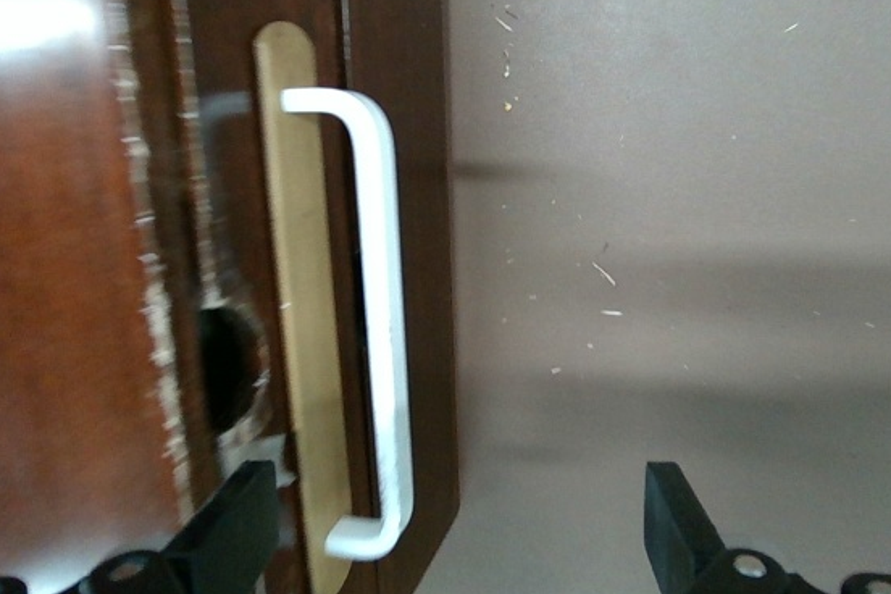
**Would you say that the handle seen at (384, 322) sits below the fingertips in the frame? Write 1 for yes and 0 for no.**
0

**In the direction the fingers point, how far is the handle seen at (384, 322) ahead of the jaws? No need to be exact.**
roughly 4 centimetres

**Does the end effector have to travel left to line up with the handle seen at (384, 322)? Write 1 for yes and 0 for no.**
1

